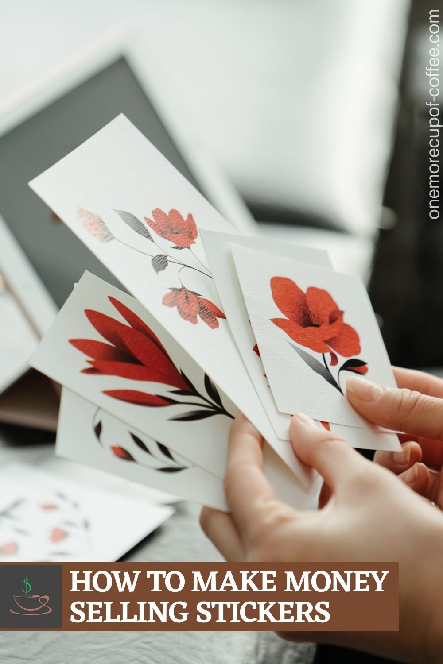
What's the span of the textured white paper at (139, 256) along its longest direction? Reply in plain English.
20.0 cm end to end.
